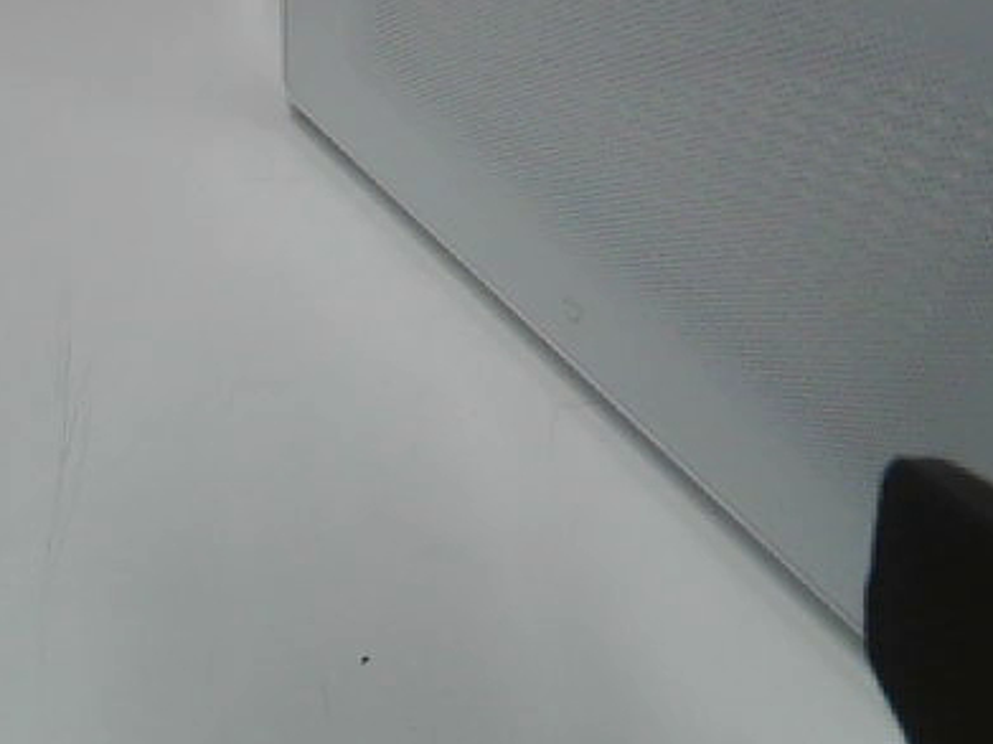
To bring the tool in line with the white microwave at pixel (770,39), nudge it right.
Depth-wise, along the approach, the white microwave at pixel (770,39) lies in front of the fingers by 8 inches.
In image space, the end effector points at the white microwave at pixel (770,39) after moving up.
